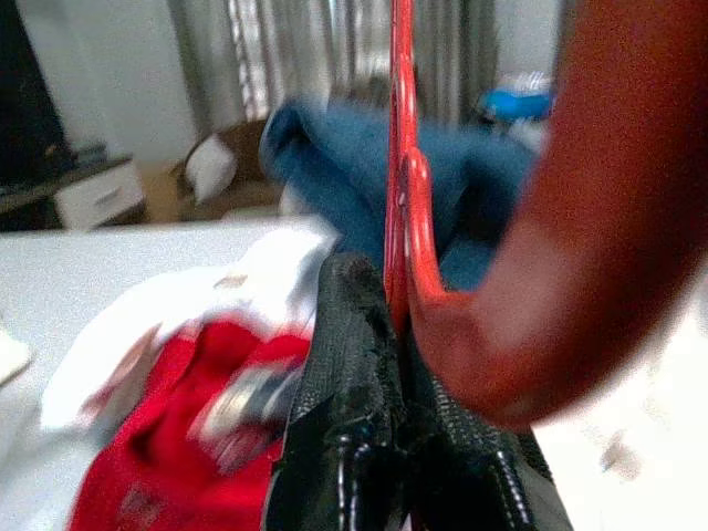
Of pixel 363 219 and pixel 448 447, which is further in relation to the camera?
pixel 363 219

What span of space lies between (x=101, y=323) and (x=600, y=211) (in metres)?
0.341

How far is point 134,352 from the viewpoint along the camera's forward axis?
29.3 centimetres

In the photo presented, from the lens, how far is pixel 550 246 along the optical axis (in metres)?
0.065

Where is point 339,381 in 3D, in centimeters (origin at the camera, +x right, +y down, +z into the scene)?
(-0.1, 1.7, 6.3)

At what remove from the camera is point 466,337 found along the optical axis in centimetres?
6.9

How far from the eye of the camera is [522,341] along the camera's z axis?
0.065m

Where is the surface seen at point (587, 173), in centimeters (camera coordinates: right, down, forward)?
(3.4, -1.2, 6.3)

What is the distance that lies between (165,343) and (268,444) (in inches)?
4.69

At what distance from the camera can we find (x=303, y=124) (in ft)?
0.861

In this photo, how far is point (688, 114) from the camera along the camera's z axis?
2.17 inches

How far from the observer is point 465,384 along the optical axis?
68 millimetres

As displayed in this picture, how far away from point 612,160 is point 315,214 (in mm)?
214

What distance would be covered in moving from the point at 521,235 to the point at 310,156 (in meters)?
0.214

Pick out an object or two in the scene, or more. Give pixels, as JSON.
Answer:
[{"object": "red hanger", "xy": [399, 165]}]

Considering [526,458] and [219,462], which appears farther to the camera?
[219,462]

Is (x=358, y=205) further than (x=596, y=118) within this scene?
Yes

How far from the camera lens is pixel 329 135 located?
25.3cm
